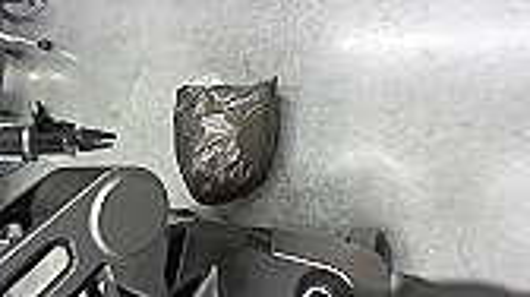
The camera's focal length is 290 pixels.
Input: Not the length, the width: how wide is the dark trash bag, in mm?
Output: 251
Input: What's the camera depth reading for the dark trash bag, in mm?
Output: 689
